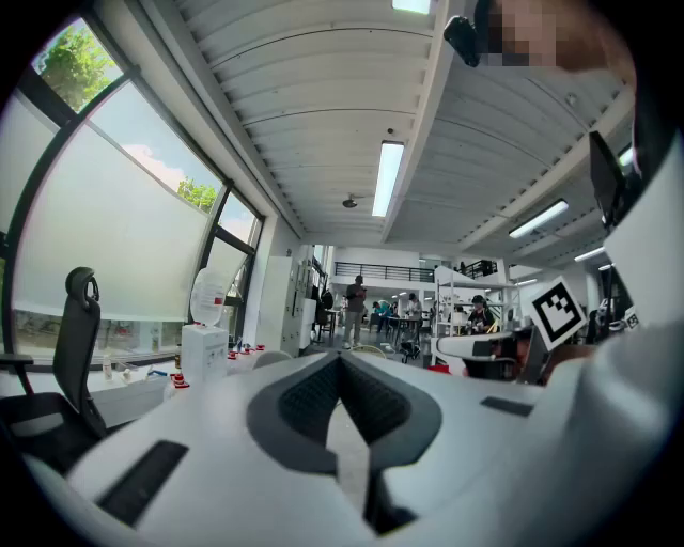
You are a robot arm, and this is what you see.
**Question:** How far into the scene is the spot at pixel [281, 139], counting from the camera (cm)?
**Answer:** Roughly 138.8 cm.

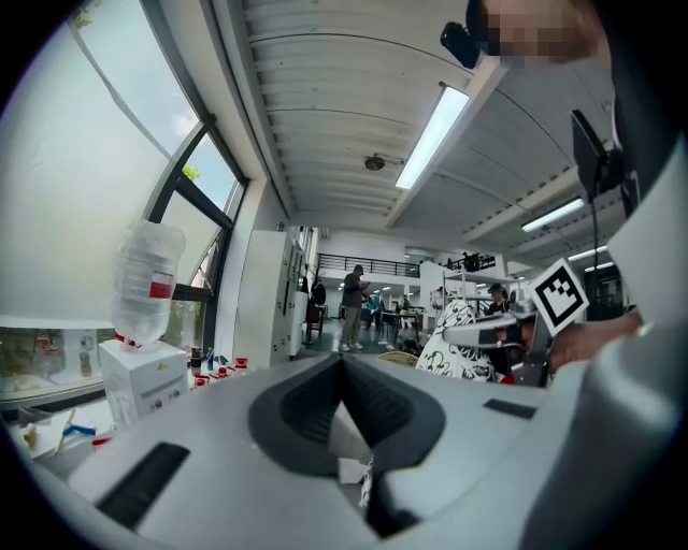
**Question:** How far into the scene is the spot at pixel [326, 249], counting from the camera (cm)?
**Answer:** Roughly 469.8 cm.

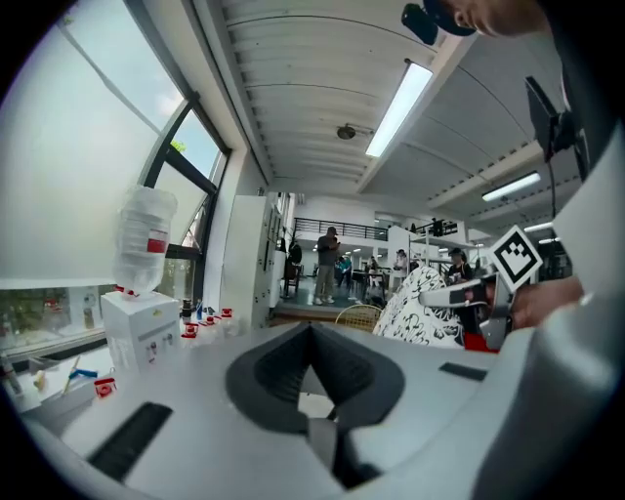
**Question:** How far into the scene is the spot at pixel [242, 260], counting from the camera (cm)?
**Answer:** Roughly 151.7 cm.

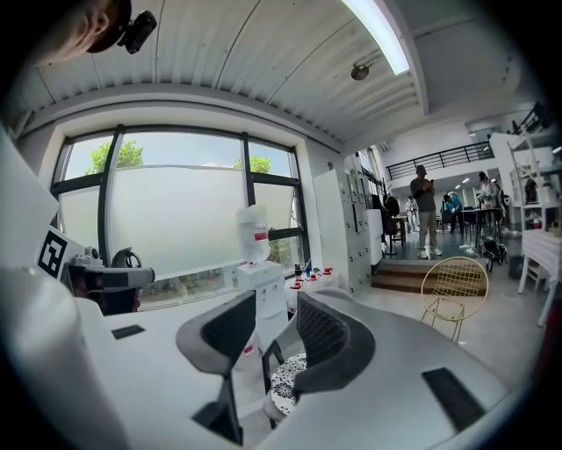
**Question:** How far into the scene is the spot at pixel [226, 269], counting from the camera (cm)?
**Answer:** Roughly 147.8 cm.

